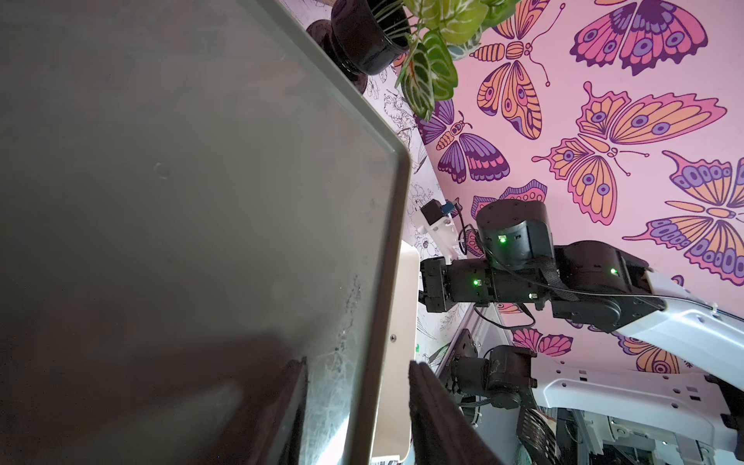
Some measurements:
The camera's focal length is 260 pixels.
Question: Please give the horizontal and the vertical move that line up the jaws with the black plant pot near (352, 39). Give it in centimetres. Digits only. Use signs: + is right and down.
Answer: [-0.9, -13.4]

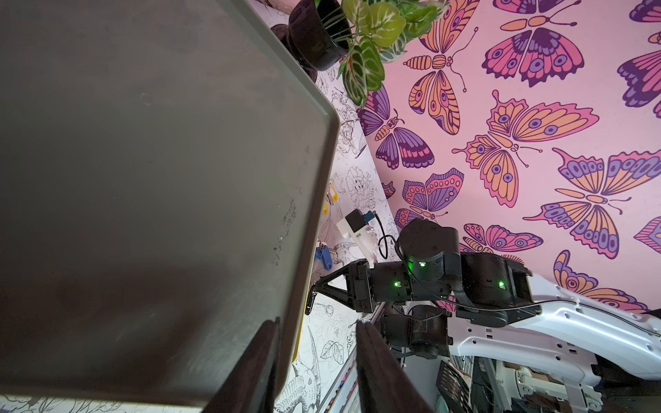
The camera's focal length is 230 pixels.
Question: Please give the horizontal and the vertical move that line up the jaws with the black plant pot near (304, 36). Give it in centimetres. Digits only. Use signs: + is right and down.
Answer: [-2.3, -13.7]

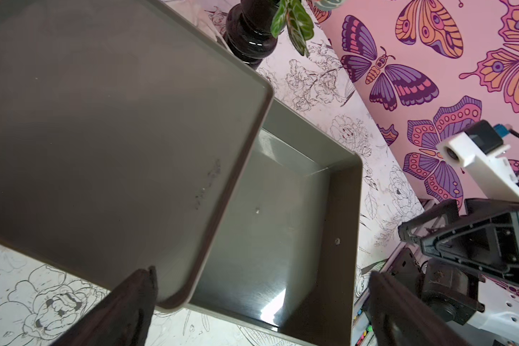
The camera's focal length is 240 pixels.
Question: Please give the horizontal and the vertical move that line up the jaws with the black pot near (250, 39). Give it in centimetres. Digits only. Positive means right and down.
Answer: [-2.5, -5.8]

